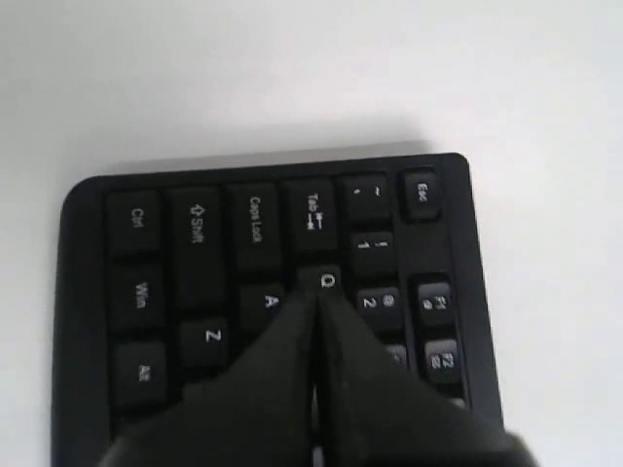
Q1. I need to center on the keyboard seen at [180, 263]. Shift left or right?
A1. left

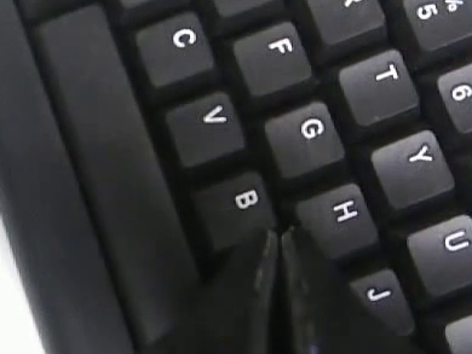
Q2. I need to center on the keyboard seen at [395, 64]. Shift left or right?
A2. right

